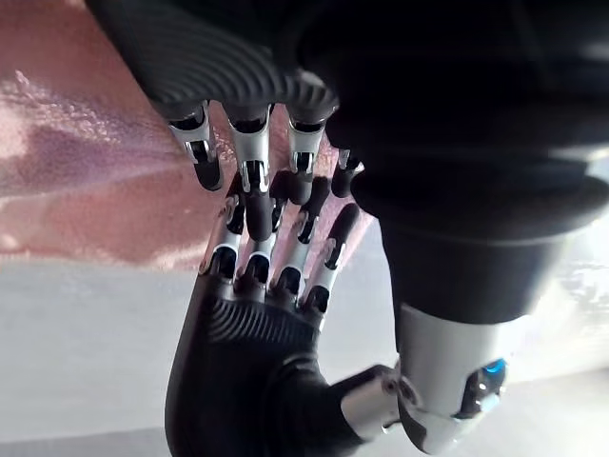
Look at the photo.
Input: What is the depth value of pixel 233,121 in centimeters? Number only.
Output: 10.6
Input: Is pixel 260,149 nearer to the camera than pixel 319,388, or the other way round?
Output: pixel 319,388
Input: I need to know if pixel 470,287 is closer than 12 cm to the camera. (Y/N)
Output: Y
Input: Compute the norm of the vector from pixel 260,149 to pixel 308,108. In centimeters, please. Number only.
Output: 5.3
